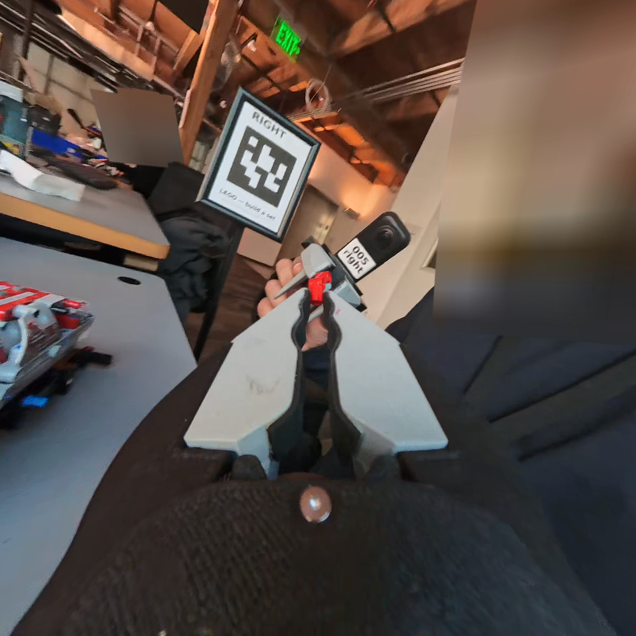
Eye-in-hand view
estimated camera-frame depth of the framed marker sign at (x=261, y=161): 725 mm
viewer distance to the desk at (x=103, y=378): 248 mm
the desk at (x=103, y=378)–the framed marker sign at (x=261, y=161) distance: 680 mm
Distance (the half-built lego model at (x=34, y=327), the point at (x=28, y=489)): 92 mm
